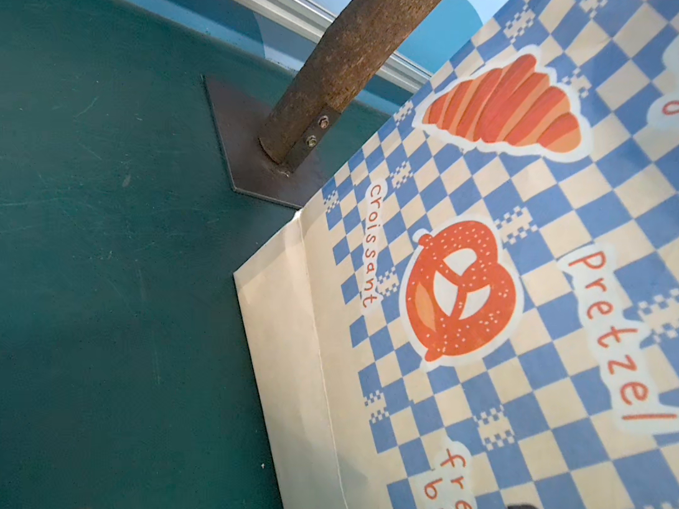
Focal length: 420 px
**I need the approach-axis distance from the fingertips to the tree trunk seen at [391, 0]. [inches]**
11.8in.

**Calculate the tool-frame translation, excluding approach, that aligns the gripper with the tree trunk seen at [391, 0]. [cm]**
Right: 6.7cm, up: 11.5cm.

